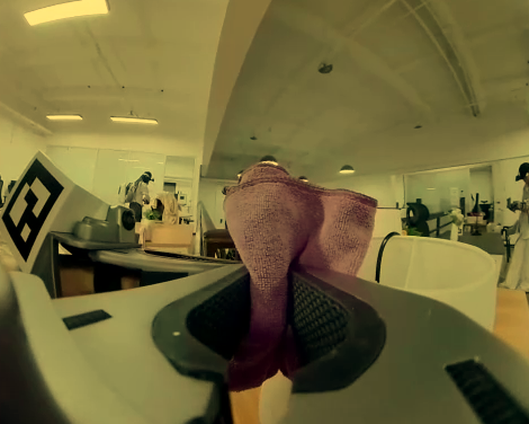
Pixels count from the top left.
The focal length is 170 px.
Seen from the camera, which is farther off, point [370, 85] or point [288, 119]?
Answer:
Point [288, 119]
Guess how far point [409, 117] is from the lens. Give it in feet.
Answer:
11.6 feet
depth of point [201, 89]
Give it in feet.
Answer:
11.0 feet
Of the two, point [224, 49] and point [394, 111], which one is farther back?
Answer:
Point [394, 111]
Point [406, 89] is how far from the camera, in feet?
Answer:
8.1 feet
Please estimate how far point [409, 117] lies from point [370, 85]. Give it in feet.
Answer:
7.1 feet
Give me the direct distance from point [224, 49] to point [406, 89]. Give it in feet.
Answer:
13.6 feet
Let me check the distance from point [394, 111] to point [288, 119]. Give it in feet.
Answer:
10.2 feet
